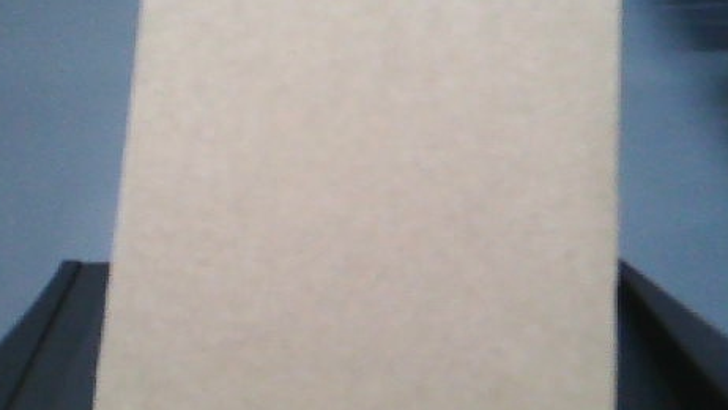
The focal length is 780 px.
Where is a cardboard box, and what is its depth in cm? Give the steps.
Position in the image: (360, 125)
Edge pixels: (130, 119), (617, 126)
Size in pixels = sqrt((617 - 130)^2 + (126 - 119)^2) = 487 px
True size ≈ 4.9 cm
Depth = focal length * true size / size in pixels = 780 * 4.9 / 487 = 7.8 cm
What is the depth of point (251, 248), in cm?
7.7
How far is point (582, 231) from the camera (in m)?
0.08
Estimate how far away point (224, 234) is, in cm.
7.7
